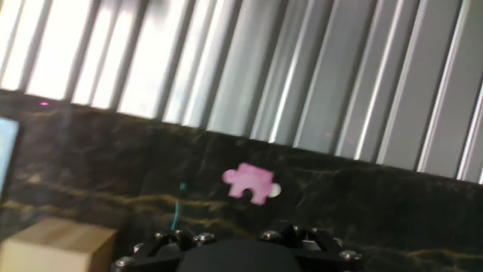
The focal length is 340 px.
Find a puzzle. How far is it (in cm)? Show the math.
Position in the image: (252, 178)
Edges: (223, 175), (279, 192)
Size in the image = sqrt((279 - 223)^2 + (192 - 175)^2) = 59 px
Physical size ≈ 5.3 cm
Distance = focal length * physical size / size in the image = 340 * 5.3 / 59 = 30.5 cm
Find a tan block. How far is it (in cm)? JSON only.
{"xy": [61, 245], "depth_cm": 24.7}
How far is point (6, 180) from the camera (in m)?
0.297
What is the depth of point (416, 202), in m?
0.315
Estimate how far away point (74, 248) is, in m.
0.247
